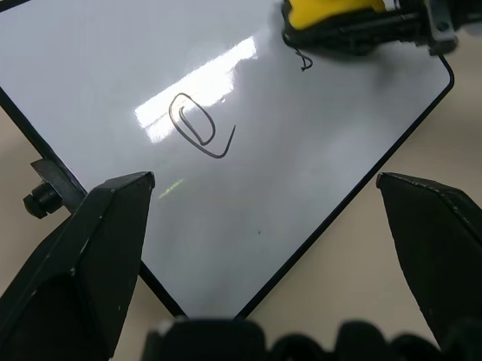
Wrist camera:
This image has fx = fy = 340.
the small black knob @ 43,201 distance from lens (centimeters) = 13.6
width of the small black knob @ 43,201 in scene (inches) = 0.5
